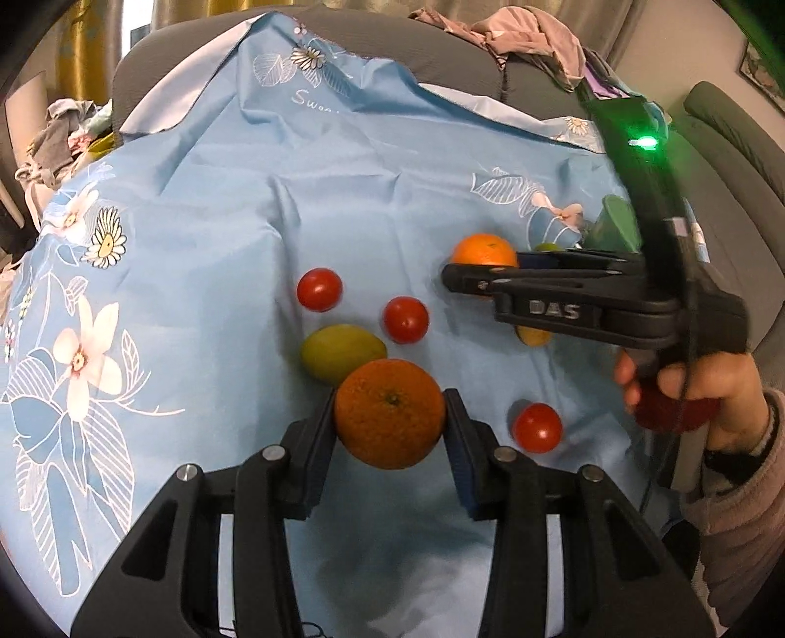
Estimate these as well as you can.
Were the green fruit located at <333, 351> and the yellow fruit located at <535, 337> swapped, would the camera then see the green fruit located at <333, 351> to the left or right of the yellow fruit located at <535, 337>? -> Right
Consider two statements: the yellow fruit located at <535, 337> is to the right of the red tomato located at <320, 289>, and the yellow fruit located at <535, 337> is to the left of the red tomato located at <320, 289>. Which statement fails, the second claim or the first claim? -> The second claim
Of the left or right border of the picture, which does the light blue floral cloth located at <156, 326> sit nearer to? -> Left
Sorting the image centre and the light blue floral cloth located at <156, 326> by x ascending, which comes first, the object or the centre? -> The object
